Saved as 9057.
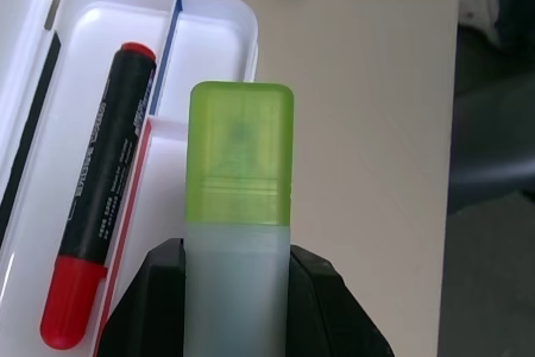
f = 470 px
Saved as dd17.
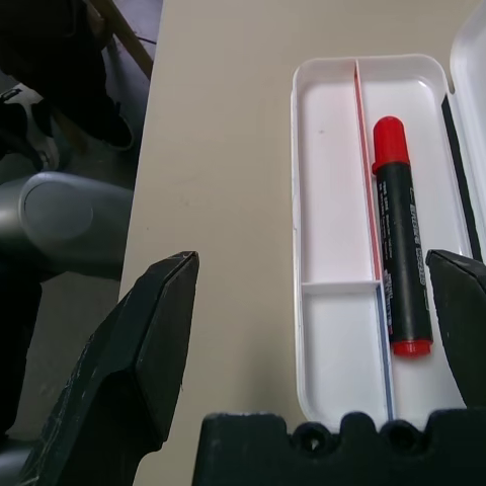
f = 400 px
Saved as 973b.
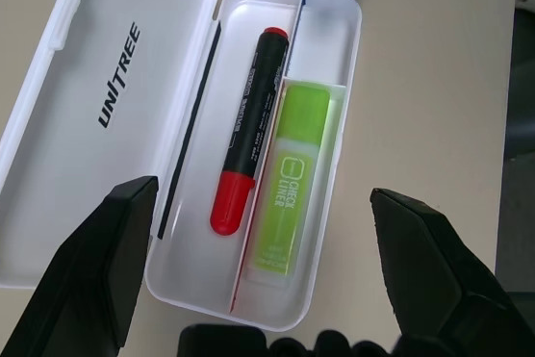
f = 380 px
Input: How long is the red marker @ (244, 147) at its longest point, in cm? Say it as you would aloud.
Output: twelve centimetres
